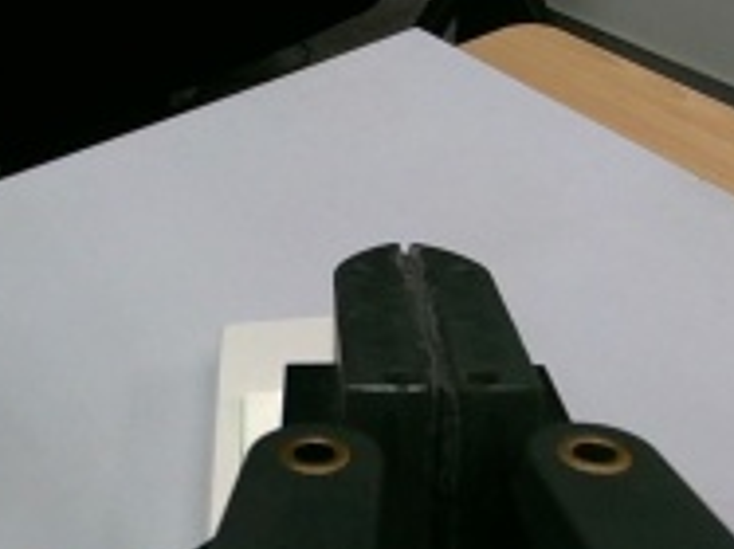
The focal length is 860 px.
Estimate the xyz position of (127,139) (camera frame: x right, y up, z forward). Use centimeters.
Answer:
(-12.4, 7.0, 43.4)

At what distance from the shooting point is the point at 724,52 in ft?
4.924

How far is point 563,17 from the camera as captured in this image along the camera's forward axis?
5.631 ft

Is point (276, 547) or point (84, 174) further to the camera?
point (84, 174)

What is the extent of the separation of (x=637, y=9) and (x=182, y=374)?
1497 mm

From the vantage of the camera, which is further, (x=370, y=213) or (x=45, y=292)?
(x=370, y=213)

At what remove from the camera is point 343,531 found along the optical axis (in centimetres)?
6.2

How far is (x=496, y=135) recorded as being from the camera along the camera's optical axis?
0.424 metres

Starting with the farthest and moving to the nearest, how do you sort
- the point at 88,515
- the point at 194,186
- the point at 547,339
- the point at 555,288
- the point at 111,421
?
the point at 194,186, the point at 555,288, the point at 547,339, the point at 111,421, the point at 88,515

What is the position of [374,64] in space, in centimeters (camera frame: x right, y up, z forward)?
(0.4, 12.0, 48.5)

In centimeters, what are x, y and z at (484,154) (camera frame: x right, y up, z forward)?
(5.6, 5.7, 41.0)

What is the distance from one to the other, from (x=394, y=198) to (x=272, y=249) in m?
0.063

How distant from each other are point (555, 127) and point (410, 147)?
0.243 feet

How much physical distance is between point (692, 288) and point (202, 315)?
19.0cm

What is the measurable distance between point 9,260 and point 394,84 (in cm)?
22.2

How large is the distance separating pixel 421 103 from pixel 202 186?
0.415 feet

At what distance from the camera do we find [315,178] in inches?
15.72

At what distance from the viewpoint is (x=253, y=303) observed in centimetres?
33.4

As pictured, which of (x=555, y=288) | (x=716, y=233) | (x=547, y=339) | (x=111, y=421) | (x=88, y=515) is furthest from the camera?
(x=716, y=233)

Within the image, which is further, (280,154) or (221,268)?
(280,154)

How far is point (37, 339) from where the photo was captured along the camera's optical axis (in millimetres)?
323

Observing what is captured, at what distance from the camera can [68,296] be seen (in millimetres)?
341

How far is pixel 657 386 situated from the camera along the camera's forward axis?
0.298 m
